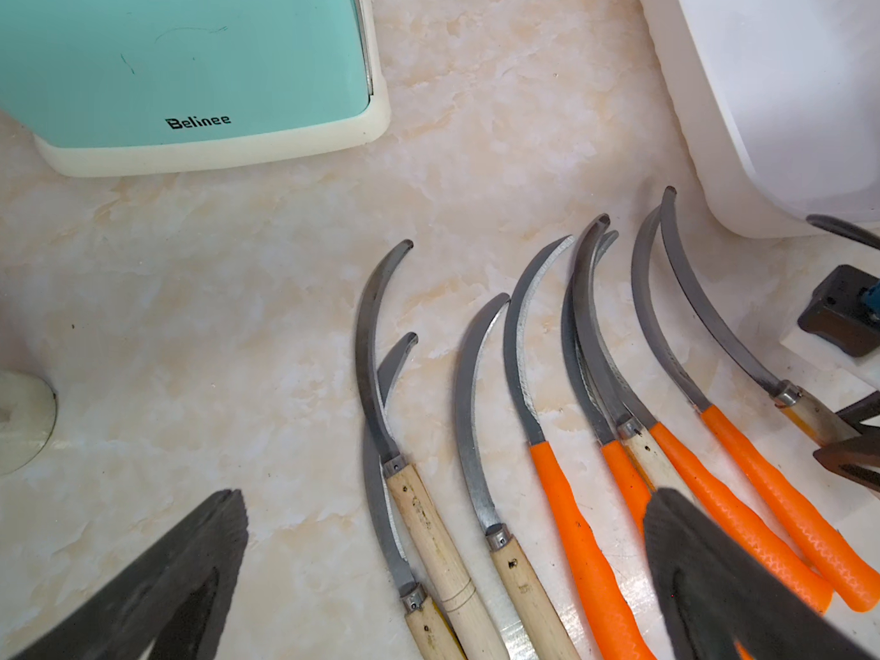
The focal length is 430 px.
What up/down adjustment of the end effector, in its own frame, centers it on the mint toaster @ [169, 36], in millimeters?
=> 91 mm up
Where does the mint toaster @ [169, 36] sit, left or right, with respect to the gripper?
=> left
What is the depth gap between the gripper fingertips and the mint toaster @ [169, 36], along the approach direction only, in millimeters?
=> 220 mm
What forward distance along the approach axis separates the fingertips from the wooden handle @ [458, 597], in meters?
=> 0.091 m
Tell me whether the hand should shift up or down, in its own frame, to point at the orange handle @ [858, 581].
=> down
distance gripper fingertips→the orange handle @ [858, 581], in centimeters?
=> 37.4 cm
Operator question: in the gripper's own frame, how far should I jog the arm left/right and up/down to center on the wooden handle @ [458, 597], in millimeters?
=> 12 mm right, 202 mm down
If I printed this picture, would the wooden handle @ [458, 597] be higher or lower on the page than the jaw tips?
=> lower
